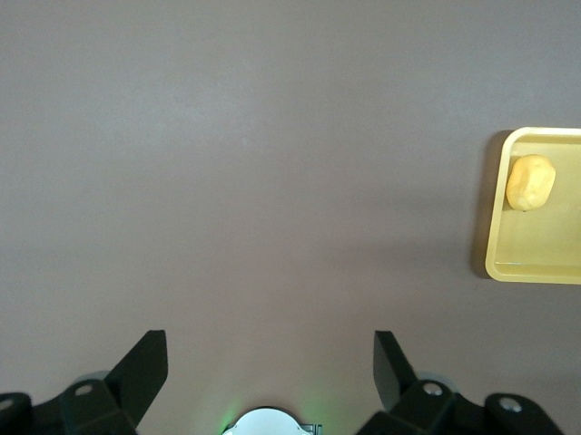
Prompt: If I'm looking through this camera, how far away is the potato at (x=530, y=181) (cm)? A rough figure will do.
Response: about 56 cm

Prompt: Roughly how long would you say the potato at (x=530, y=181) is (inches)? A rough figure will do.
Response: about 4 in

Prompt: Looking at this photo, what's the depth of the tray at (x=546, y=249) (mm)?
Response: about 622 mm

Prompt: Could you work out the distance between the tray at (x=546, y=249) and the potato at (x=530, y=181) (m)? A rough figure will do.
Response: about 0.15 m

